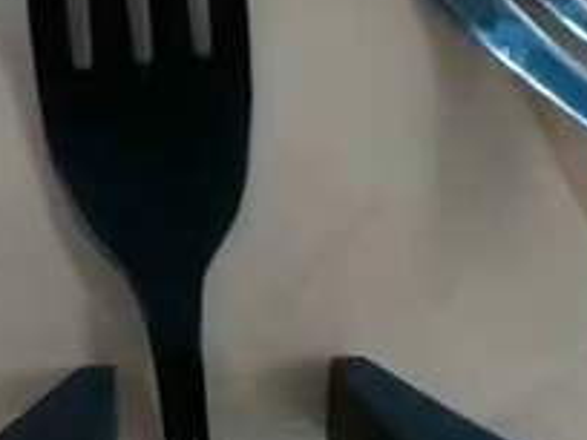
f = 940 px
Say whether the black fork seen at column 142, row 156 is located less than 0.21 m from the camera that shot this.
Options: Yes | No
Yes
depth of the point at column 211, row 355
Options: 0.05 m | 0.11 m | 0.23 m | 0.46 m
0.11 m
How far does the point at column 292, row 389 lie from the point of view of this shot?
Options: 0.11 m | 0.21 m
0.11 m
Tell me how far it is between the point at column 38, row 349 and the point at column 438, row 248.
Options: 0.01 m | 0.02 m | 0.05 m | 0.10 m
0.05 m
Can you tell if the point at column 366, row 99 is more than 0.25 m away from the camera?
Options: Yes | No
No
How much distance separates the camera from the point at column 283, row 360?
Options: 0.11 m | 0.07 m | 0.18 m
0.11 m
